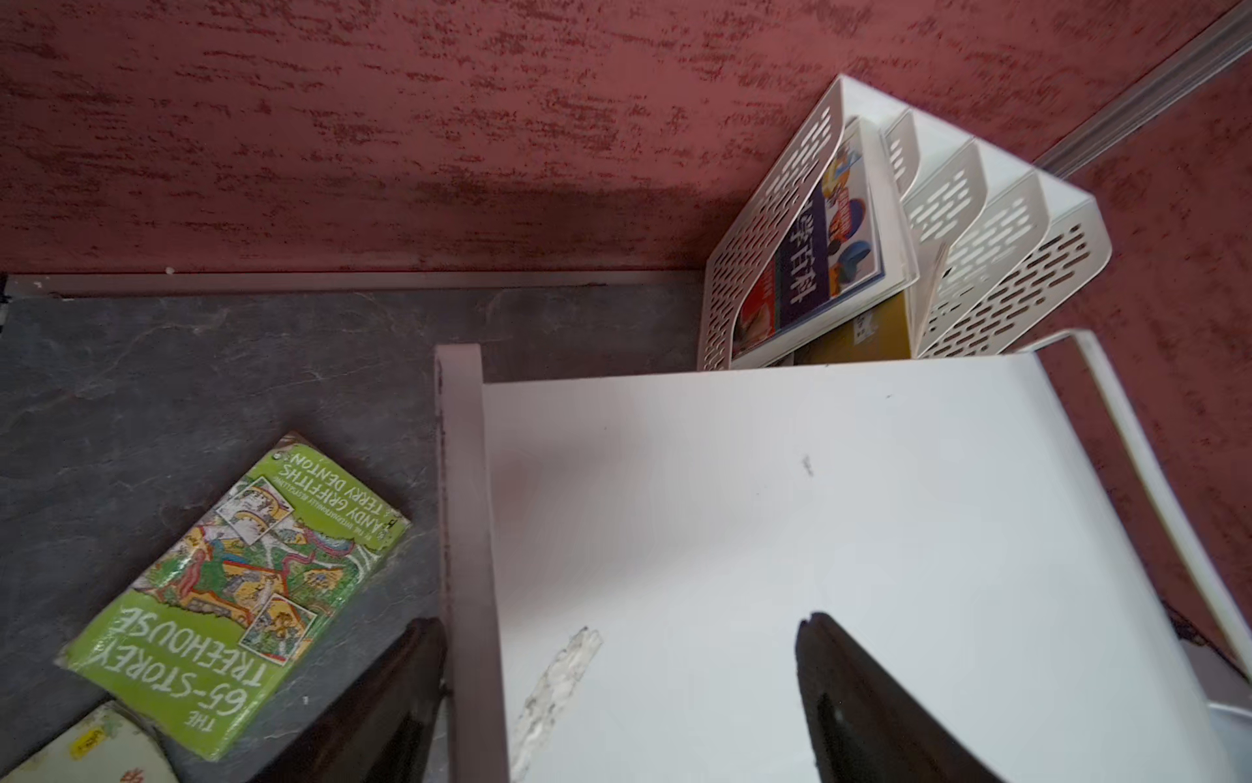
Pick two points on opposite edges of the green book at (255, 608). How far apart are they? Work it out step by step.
Physical size ~ 12.7 cm
Opposite edges: (176, 543), (306, 650)
Size in the image = sqrt((306 - 176)**2 + (650 - 543)**2) = 168 px
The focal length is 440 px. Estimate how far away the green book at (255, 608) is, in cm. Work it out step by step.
Distance from the camera = focal length * physical size / size in the image = 440 * 12.7 / 168 = 33.3 cm
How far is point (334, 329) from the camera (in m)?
0.472
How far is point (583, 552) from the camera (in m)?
0.133
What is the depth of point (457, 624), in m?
0.096
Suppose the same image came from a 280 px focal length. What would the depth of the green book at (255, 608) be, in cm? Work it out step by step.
Distance from the camera = focal length * physical size / size in the image = 280 * 12.7 / 168 = 21.2 cm
